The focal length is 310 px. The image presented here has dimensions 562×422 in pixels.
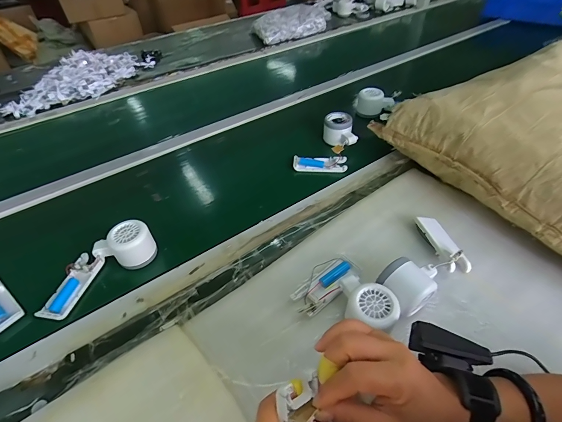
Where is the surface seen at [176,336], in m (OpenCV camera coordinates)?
(-0.131, 0.157, 0.393)

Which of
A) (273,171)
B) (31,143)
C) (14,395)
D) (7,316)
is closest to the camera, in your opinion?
(14,395)

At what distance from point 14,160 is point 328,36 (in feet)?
3.551

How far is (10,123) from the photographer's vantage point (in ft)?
2.627

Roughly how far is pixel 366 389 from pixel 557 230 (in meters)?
0.375

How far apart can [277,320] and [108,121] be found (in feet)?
2.265

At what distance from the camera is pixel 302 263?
462 millimetres

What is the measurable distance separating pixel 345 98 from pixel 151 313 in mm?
767

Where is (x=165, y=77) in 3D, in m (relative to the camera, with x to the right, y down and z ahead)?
(-0.353, -0.406, 0.957)

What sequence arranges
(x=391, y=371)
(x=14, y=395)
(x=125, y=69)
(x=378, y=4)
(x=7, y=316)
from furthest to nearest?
1. (x=378, y=4)
2. (x=125, y=69)
3. (x=7, y=316)
4. (x=14, y=395)
5. (x=391, y=371)

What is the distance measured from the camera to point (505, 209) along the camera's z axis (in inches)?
18.31

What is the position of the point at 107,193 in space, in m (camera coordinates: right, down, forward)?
(-0.333, -0.033, 0.603)

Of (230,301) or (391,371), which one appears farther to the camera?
(230,301)

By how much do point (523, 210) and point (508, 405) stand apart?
27.7 cm

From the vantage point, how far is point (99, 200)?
58.9 cm

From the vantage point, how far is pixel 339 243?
49.3cm

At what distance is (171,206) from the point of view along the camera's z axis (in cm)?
59.7

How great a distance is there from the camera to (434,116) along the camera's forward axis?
0.519 meters

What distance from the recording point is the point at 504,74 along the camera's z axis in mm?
545

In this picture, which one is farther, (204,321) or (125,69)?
(125,69)

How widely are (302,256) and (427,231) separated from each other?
18.9 centimetres

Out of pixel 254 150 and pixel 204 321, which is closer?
pixel 204 321

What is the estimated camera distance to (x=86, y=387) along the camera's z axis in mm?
354
